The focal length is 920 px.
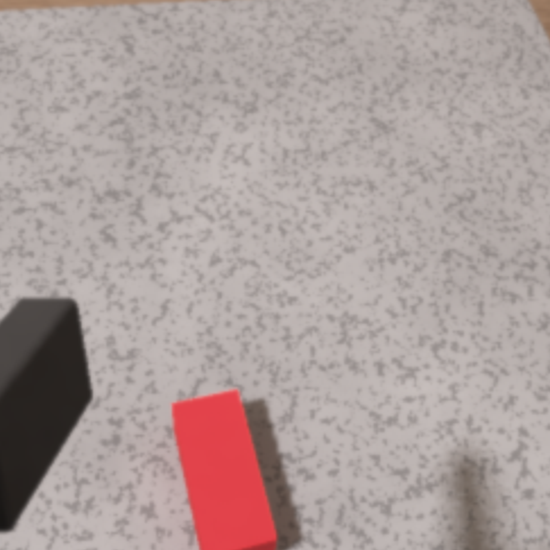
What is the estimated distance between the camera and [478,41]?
0.54 metres

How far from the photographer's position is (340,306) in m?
0.42

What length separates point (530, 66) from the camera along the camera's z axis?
0.53 m

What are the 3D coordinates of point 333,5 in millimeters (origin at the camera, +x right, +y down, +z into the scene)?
(35, -161, 546)

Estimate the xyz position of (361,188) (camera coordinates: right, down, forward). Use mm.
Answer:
(44, -44, 466)

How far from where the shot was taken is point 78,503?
0.37m

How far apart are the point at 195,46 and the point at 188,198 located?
0.11m

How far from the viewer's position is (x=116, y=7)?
532 mm

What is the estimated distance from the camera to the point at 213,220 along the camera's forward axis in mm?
449

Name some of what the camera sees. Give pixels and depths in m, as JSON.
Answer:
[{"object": "block", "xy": [222, 483], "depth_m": 0.349}]

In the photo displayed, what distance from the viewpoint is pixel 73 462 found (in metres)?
0.38

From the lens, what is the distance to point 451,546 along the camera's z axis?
14.26 inches
